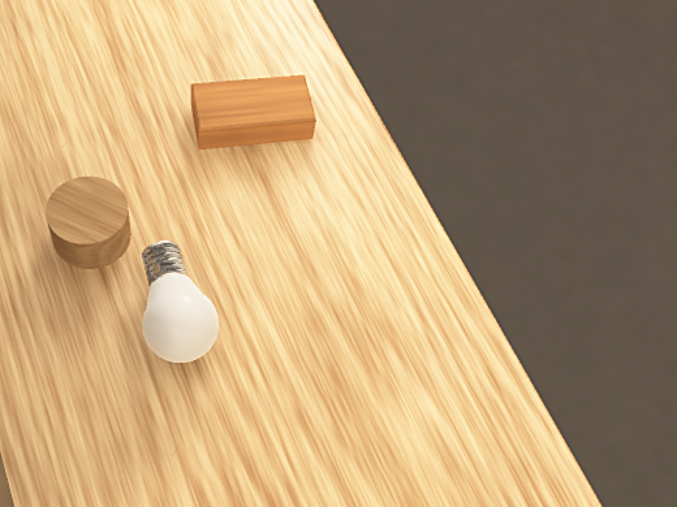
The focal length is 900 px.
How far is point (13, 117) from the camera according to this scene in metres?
0.421

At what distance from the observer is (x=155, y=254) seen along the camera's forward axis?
370mm

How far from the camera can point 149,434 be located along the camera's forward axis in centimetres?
35.4

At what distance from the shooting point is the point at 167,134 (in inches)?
16.86

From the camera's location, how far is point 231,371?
1.221 feet

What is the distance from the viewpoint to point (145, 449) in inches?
13.80

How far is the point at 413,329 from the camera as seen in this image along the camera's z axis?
394 millimetres

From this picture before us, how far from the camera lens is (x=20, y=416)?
13.77 inches
